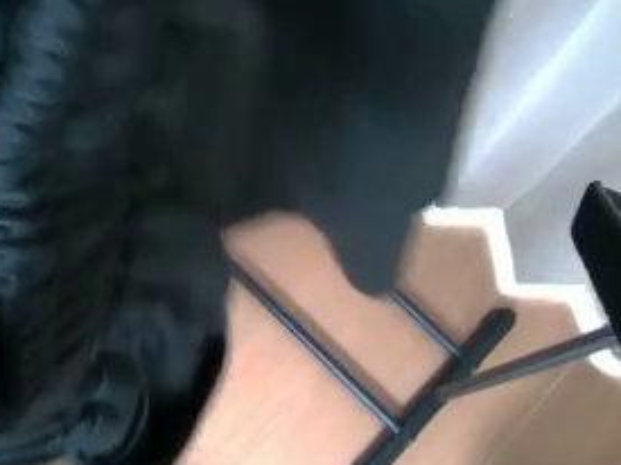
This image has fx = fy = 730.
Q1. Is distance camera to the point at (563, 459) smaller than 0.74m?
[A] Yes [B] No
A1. B

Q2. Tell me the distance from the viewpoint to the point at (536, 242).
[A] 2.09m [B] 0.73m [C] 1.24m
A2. C

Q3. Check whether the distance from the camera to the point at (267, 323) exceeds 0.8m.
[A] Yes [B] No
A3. A

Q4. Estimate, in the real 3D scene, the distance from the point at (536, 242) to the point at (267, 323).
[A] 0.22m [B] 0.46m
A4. B

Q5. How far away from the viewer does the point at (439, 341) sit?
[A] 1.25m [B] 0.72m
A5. A

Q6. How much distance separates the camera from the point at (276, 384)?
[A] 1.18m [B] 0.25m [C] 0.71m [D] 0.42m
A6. A

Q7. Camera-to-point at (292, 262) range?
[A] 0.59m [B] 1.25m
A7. B

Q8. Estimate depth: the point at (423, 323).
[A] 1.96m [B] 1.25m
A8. B

